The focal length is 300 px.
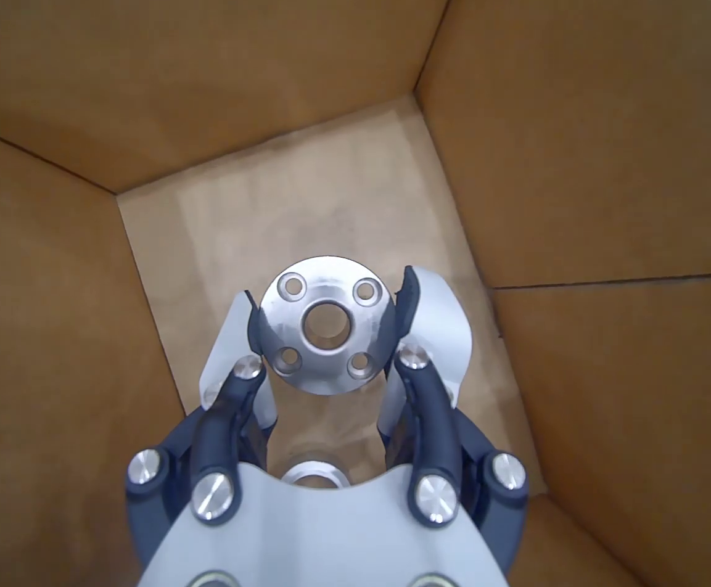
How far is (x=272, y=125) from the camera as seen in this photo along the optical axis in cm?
17.5

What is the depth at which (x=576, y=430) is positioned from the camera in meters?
0.15

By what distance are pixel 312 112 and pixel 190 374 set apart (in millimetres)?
184

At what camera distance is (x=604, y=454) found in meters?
0.13

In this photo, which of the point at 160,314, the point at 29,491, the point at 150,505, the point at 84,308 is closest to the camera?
the point at 150,505

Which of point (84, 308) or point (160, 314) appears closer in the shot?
point (84, 308)

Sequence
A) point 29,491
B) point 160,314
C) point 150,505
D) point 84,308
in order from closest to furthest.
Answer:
point 150,505
point 29,491
point 84,308
point 160,314

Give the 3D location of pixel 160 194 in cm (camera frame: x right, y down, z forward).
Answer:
(-13.0, -6.6, 18.4)

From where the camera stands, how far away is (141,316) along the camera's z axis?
0.18 m

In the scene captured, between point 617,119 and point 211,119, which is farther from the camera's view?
point 211,119

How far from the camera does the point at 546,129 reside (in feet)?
0.37

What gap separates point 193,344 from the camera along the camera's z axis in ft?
0.61

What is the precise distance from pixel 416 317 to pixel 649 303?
7.7cm

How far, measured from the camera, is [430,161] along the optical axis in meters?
0.20

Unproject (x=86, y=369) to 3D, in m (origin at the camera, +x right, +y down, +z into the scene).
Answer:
(-0.128, 0.036, 0.126)

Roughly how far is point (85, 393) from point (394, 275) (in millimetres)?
175

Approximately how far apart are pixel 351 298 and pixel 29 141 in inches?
6.26

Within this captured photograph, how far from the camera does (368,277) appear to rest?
0.12 meters

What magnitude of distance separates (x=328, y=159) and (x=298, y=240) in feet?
0.19

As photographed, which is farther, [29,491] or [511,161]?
[511,161]

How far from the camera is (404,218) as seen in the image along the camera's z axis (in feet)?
0.64

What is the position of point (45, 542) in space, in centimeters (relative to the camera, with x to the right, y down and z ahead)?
(-11.0, 8.9, 8.5)

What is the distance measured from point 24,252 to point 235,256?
101 mm
